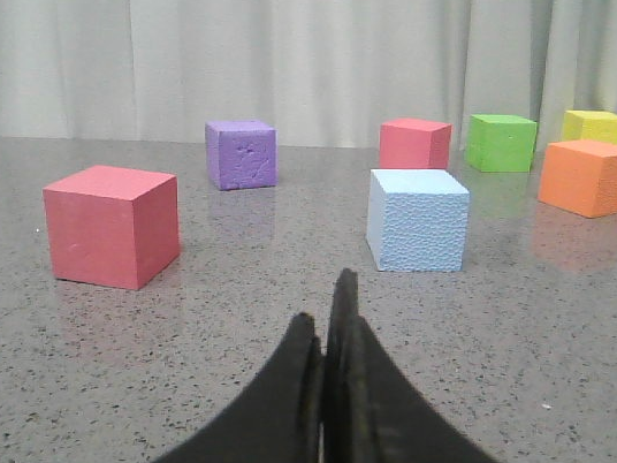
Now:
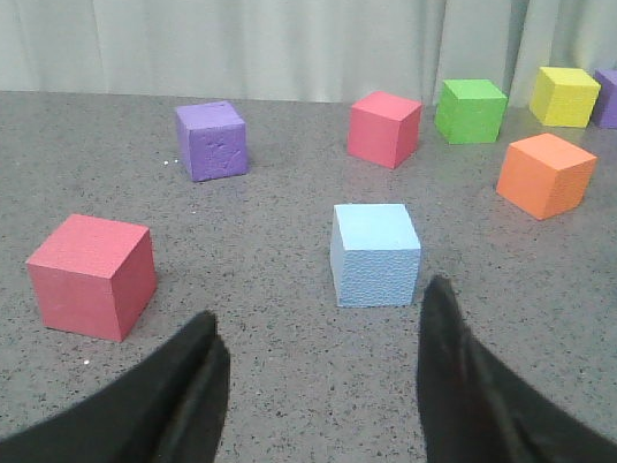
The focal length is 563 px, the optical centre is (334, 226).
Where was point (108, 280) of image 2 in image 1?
[130, 203]
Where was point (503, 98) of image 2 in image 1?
[533, 125]
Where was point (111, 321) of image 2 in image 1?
[128, 261]
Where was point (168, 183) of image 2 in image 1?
[195, 190]
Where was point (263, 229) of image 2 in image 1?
[293, 219]
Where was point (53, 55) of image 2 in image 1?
[90, 103]
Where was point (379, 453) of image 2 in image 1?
[441, 379]
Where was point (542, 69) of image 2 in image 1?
[568, 112]
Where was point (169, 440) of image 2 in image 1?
on the gripper
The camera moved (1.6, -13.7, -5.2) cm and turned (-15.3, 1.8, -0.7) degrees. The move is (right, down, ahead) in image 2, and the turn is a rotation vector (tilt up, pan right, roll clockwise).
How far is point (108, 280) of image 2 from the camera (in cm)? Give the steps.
Match in image 1: (130, 203)
Lens distortion: small
Without the rotation = (130, 203) rotated by (15.3, -1.8, 0.7) degrees = (100, 43)
Shift in y = 43 - 280 = -237 px
Pixels from centre = 43 - 226 = -183 px
Depth = (focal length * move down - pixels from centre * move ahead) / shift = (563 * (-13.7) - (-183) * (-5.2)) / (-237) = (-7713.1 - 951.6) / (-237) = -8664.7 / (-237) = 36.6 cm
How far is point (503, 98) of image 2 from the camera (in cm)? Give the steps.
Match in image 1: (533, 125)
Lens distortion: small
Without the rotation = (533, 125) rotated by (15.3, -1.8, 0.7) degrees = (532, -37)
Shift in y = -37 - 98 = -135 px
Pixels from centre = -37 - 226 = -263 px
Depth = (focal length * move down - pixels from centre * move ahead) / shift = (563 * (-13.7) - (-263) * (-5.2)) / (-135) = (-7713.1 - 1367.6) / (-135) = -9080.7 / (-135) = 67.3 cm
